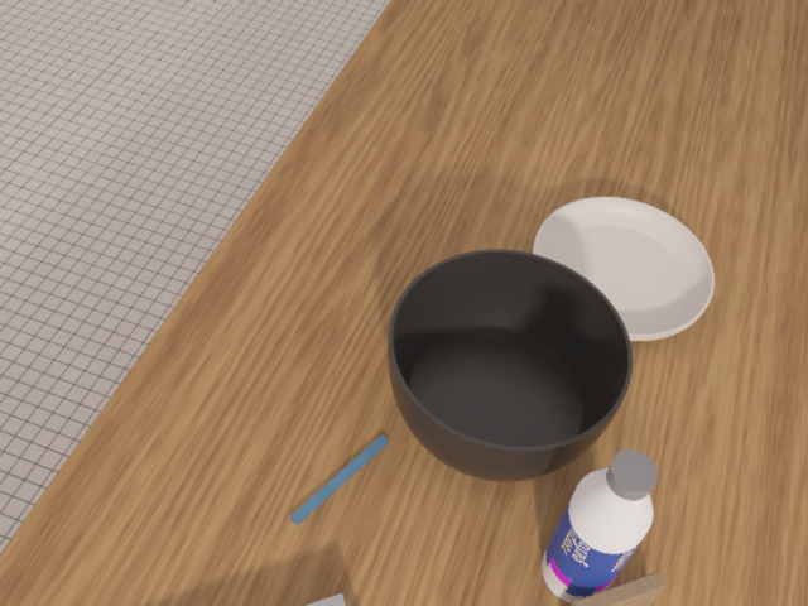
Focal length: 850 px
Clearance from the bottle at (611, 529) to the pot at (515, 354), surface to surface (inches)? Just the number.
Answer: 1.5
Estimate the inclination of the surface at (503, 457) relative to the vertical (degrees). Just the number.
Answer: 1
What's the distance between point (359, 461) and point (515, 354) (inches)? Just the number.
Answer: 7.2
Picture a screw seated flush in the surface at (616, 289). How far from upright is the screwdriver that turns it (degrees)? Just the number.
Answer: 0
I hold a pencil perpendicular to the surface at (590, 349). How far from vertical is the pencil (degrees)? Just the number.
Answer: 75
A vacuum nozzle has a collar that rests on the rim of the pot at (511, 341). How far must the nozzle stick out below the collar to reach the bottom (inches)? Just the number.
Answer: 3.4
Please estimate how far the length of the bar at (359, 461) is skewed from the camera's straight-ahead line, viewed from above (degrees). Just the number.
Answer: 39
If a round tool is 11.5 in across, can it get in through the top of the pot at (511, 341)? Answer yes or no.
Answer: no
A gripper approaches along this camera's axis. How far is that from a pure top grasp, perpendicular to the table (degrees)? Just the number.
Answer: 38
